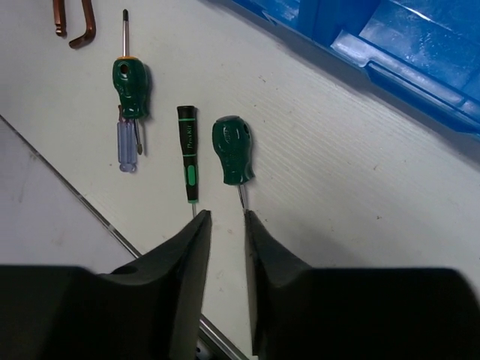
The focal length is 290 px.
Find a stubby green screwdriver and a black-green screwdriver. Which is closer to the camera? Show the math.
Stubby green screwdriver: at (230, 131), depth ≈ 25.0 cm
Black-green screwdriver: at (187, 112), depth ≈ 28.2 cm
Comparison: 25.0 < 28.2
Answer: stubby green screwdriver
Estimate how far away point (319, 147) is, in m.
0.250
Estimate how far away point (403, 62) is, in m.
0.174
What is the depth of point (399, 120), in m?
0.222
